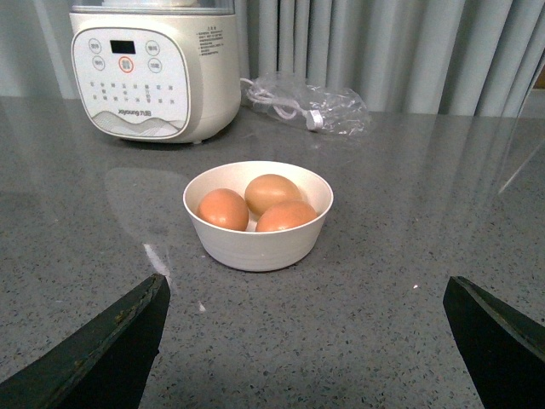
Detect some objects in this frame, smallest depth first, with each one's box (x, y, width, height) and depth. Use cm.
white bowl: [183, 161, 150, 111]; 23.7 cm
brown egg: [255, 199, 63, 33]; 25.1 cm
brown egg: [196, 188, 53, 43]; 26.4 cm
brown egg: [244, 174, 58, 42]; 28.7 cm
white kitchen appliance: [70, 0, 171, 142]; 40.3 cm
clear plastic bag: [242, 72, 129, 64]; 60.9 cm
white power cable: [240, 78, 84, 52]; 64.2 cm

